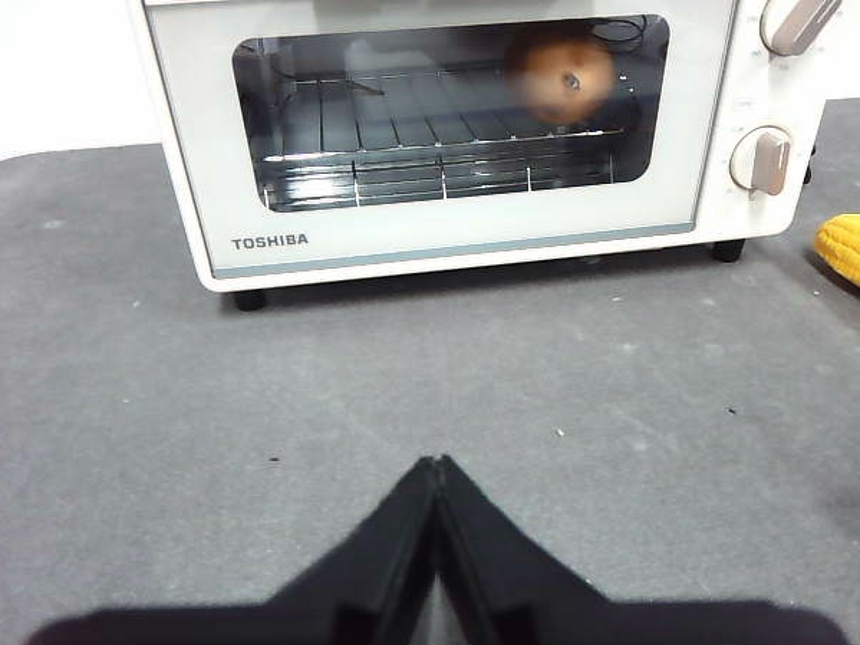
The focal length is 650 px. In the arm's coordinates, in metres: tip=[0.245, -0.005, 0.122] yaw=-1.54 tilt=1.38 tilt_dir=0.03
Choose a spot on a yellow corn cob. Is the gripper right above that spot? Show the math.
Yellow corn cob: at (849, 240)
Going straight down, the gripper lands: below the picture
Offset right in the picture ≈ 0.251 m
Offset up in the picture ≈ 0.285 m
Picture right, in the arm's axes = (cos(yaw), sin(yaw)) = (cos(-1.54), sin(-1.54)) = (0.031, -1.000)
Picture up, in the arm's axes = (-sin(yaw), cos(yaw)) = (1.000, 0.031)
Move = offset right × picture right + offset up × picture up = 0.251 × (0.031, -1.000) + 0.285 × (1.000, 0.031) = (0.293, -0.242) m
Target = tip + move = (0.245, -0.005) + (0.293, -0.242) = (0.538, -0.247) m
Length of the move = √(0.293² + (-0.242)²) = 0.380 m
Lined up (within 0.02 m)? 0.380 ≥ 0.02, so no
